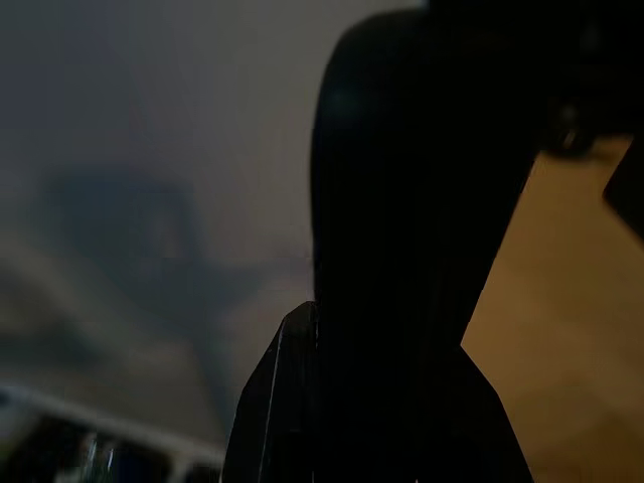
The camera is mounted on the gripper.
[request] In this image, which is closer: the point at (x=287, y=318) or the point at (x=282, y=386)? Reply in plain English.
[reply] Looking at the point at (x=287, y=318) and the point at (x=282, y=386), the camera sits closer to the point at (x=282, y=386).
[request] I want to know how far the point at (x=268, y=369) is from the camera. Reply in plain English.
[reply] The camera is separated from the point at (x=268, y=369) by 7.5 centimetres.
[request] Guess how far the point at (x=296, y=374) is from the lens. Reply in plain English.
[reply] From the lens, the point at (x=296, y=374) is about 7.2 centimetres away.
[request] What distance is there between the point at (x=287, y=318) and the point at (x=434, y=37)? Reply in plain English.
[reply] Measured in 3D, the distance from the point at (x=287, y=318) to the point at (x=434, y=37) is 6.3 centimetres.
[request] How much distance separates the camera from the point at (x=434, y=37)? Reply in plain English.
[reply] The distance between the lens and the point at (x=434, y=37) is 6.8 centimetres.
[request] Quick sanity check: the point at (x=367, y=96) more than 3 centimetres out from the camera? True or false?
[reply] True.
[request] How far does the point at (x=264, y=415) lie from the point of view of this shot? Reply in plain English.
[reply] In camera coordinates, the point at (x=264, y=415) has a depth of 6.7 centimetres.
